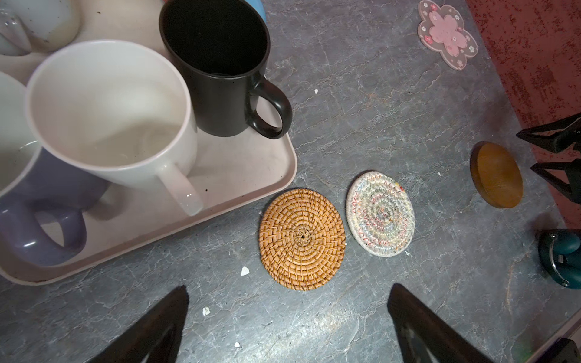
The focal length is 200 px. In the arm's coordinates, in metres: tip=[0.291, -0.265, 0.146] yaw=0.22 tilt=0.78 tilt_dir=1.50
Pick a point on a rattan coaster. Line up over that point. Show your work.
Rattan coaster: pixel (302, 239)
Going straight down, the gripper lands at: (251, 265)
Error right in the image ≈ 0.056 m
Error up in the image ≈ 0.025 m
Image right, in the arm's axes = (cos(yaw), sin(yaw)) = (cos(0.22), sin(0.22)) = (0.976, 0.218)
Image up, in the arm's axes = (-sin(yaw), cos(yaw)) = (-0.218, 0.976)
Move = error right × image right + error up × image up = 0.056 × (0.976, 0.218) + 0.025 × (-0.218, 0.976) = (0.049, 0.037) m
New position = tip + move = (0.291, -0.265) + (0.049, 0.037) = (0.340, -0.228) m
Distance to move = √(0.049² + 0.037²) = 0.061 m
Lined up before moving (within 0.02 m)? 0.061 ≥ 0.02, so no
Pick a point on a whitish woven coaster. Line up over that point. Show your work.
Whitish woven coaster: pixel (380, 213)
Going straight down, the gripper lands at: (251, 265)
Error right in the image ≈ 0.168 m
Error up in the image ≈ 0.057 m
Image right, in the arm's axes = (cos(yaw), sin(yaw)) = (cos(0.22), sin(0.22)) = (0.976, 0.218)
Image up, in the arm's axes = (-sin(yaw), cos(yaw)) = (-0.218, 0.976)
Move = error right × image right + error up × image up = 0.168 × (0.976, 0.218) + 0.057 × (-0.218, 0.976) = (0.152, 0.092) m
New position = tip + move = (0.291, -0.265) + (0.152, 0.092) = (0.443, -0.173) m
Distance to move = √(0.152² + 0.092²) = 0.178 m
Lined up before moving (within 0.02 m)? 0.178 ≥ 0.02, so no
